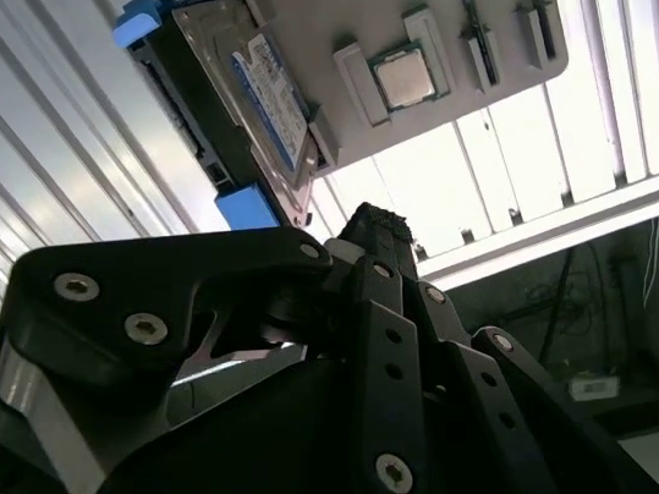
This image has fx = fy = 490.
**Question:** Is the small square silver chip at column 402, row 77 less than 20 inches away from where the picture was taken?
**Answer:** Yes

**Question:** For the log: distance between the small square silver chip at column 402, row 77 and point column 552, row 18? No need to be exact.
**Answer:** roughly 4 inches

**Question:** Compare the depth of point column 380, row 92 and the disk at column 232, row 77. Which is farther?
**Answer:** Point column 380, row 92 lies farther out.

